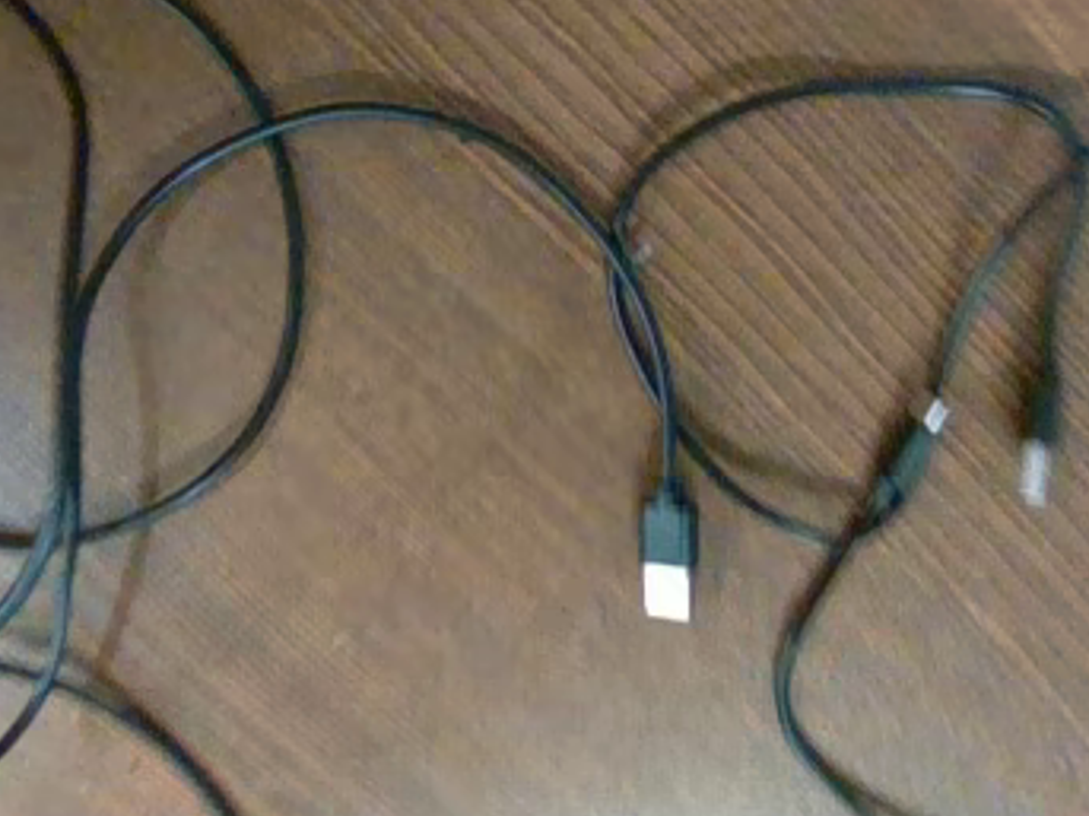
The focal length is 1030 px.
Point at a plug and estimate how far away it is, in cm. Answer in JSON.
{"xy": [668, 512], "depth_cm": 25.5}
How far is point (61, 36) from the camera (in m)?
0.24
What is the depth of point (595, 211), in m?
0.24
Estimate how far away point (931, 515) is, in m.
0.26
